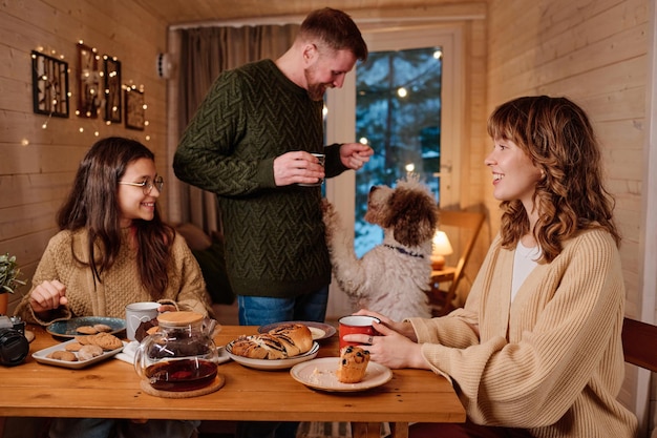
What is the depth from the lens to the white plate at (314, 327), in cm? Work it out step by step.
Opposite edges: (260, 326), (332, 336)
True size across the view ≈ 19.6 cm
Size in the image = √((332 − 260)² + (336 − 326)²) = 73 px
Focal length ≈ 640 px
Distance = focal length × true size / size in the image = 640 × 19.6 / 73 = 171.8 cm
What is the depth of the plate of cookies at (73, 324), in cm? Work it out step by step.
Opposite edges: (46, 329), (126, 327)
True size across the view ≈ 21.6 cm
Size in the image = √((126 − 46)² + (329 − 327)²) = 80 px
Distance = focal length × true size / size in the image = 640 × 21.6 / 80 = 172.8 cm
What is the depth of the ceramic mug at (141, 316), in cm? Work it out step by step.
Opposite edges: (134, 302), (134, 340)
True size across the view ≈ 9.7 cm
Size in the image = 340 − 302 = 38 px
Distance = focal length × true size / size in the image = 640 × 9.7 / 38 = 163.4 cm
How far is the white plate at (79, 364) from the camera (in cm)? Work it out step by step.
Opposite edges: (31, 356), (123, 347)
True size across the view ≈ 21.2 cm
Size in the image = √((123 − 31)² + (356 − 347)²) = 92 px
Distance = focal length × true size / size in the image = 640 × 21.2 / 92 = 147.5 cm
